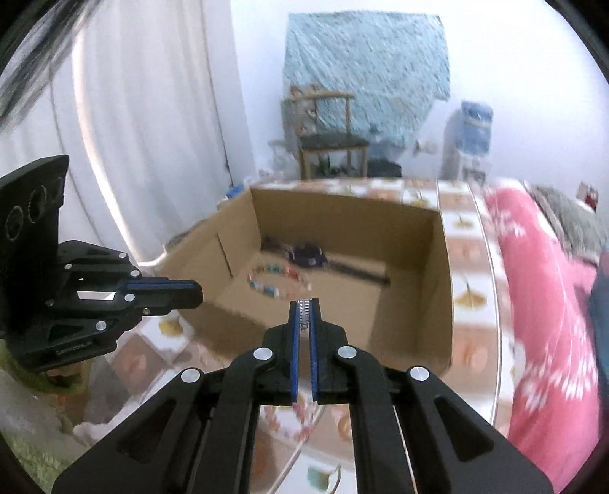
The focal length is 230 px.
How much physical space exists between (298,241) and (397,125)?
163.6 cm

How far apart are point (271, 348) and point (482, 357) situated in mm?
264

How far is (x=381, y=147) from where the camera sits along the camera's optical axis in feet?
5.250

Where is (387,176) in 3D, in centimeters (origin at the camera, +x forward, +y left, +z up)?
(140.2, -55.5, 48.9)

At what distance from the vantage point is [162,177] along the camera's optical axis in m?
1.191

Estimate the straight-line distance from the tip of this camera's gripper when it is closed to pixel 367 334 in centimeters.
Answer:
16.8

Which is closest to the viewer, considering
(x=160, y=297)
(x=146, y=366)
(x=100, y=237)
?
(x=160, y=297)

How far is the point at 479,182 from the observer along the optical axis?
1265 millimetres

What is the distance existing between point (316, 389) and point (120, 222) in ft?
4.550

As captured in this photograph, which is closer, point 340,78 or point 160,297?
point 160,297

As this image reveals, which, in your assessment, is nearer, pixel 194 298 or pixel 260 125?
pixel 194 298

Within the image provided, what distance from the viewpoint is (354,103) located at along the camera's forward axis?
1544 millimetres

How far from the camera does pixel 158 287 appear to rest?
0.407 ft

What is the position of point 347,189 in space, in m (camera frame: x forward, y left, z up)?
(0.593, -0.118, 0.163)

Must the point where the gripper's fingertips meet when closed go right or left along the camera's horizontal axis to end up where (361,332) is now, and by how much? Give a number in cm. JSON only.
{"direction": "right", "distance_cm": 7.1}

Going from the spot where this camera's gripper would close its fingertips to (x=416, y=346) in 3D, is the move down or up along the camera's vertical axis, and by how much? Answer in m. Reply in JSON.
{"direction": "down", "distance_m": 0.074}

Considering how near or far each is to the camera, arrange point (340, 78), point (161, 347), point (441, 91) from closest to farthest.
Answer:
point (161, 347) < point (441, 91) < point (340, 78)

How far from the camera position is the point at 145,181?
108.7 centimetres

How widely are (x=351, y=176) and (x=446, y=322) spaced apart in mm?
1698

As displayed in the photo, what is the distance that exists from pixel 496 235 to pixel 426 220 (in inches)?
9.92

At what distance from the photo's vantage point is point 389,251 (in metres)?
0.338

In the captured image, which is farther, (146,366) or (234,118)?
(234,118)

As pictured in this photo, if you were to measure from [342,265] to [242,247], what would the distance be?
0.164 meters

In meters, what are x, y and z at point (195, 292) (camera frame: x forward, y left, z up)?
(0.137, 0.068, -0.026)

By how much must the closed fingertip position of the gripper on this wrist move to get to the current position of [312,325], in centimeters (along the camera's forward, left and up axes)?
(-3.2, -0.3, 0.5)

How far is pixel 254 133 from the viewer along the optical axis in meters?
1.540

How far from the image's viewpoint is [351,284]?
1.084ft
